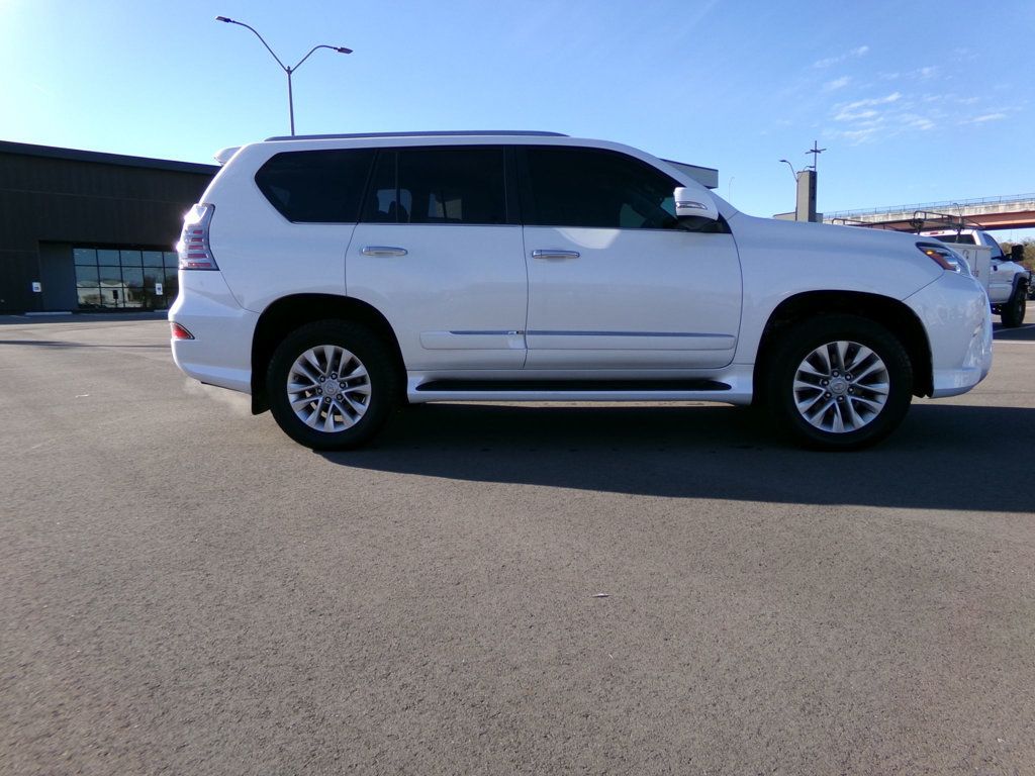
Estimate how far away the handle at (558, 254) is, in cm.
384.0
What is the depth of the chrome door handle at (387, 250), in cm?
388.7
